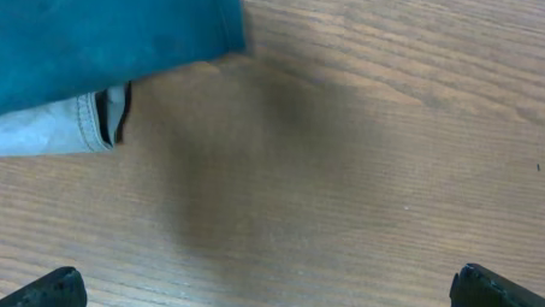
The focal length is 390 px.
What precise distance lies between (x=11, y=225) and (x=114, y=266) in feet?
0.23

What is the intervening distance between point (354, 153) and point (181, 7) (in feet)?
0.51

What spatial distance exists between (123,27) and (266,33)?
122 mm

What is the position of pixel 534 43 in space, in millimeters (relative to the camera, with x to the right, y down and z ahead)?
(228, -95, 337)

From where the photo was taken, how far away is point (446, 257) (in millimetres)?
276

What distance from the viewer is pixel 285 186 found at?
0.907 feet

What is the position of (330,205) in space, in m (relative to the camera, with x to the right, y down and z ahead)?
(0.041, 0.036, 0.276)

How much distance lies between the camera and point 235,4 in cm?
23.4

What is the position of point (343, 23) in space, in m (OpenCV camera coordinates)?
(0.058, -0.107, 0.321)

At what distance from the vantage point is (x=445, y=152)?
0.30 meters

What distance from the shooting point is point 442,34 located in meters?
0.33

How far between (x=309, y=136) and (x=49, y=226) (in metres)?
0.18

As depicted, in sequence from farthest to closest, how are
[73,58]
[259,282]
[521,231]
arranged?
1. [521,231]
2. [259,282]
3. [73,58]

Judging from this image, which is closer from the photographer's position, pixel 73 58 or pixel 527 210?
pixel 73 58

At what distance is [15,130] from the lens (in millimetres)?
234

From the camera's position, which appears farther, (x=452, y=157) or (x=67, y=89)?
(x=452, y=157)

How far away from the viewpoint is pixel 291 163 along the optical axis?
0.28 meters

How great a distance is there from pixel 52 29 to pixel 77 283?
17.7 cm

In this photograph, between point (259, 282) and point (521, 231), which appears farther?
point (521, 231)

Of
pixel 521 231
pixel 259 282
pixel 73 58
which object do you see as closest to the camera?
pixel 73 58

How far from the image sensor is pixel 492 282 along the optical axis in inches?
3.24

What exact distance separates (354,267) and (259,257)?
65 mm

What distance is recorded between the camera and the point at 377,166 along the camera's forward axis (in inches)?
11.37
